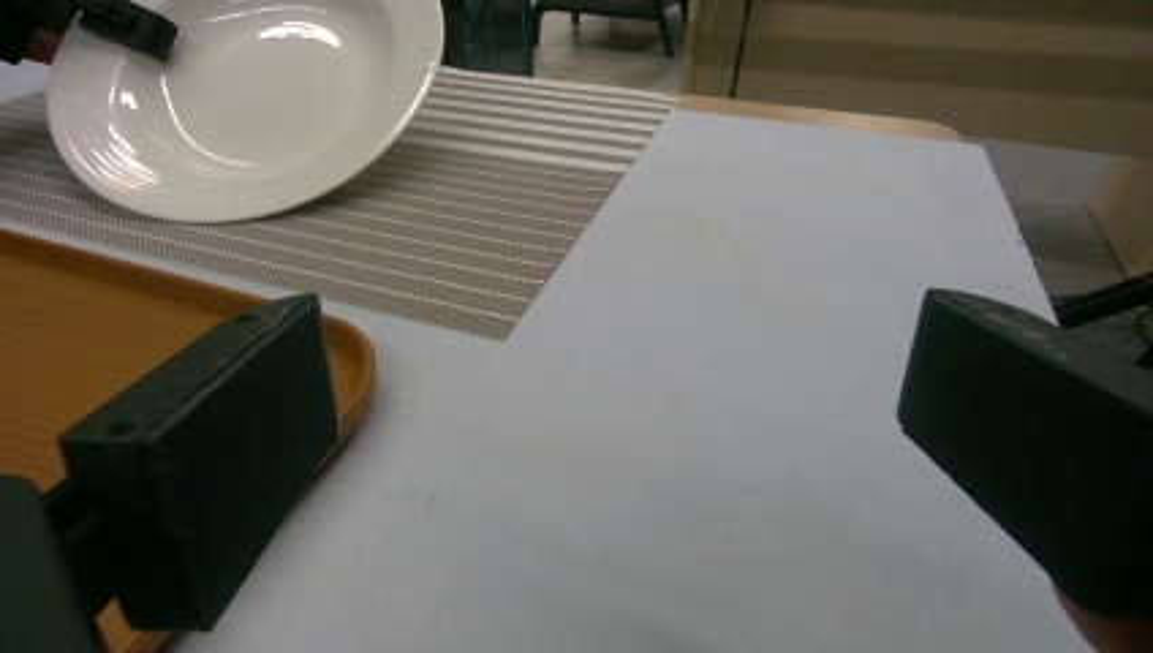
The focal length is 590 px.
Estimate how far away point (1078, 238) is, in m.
1.66
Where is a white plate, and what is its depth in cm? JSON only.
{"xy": [218, 134], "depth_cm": 32.1}
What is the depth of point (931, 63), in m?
1.29
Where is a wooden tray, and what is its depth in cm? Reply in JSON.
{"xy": [101, 316], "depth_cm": 22.0}
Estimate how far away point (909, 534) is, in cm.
15.1
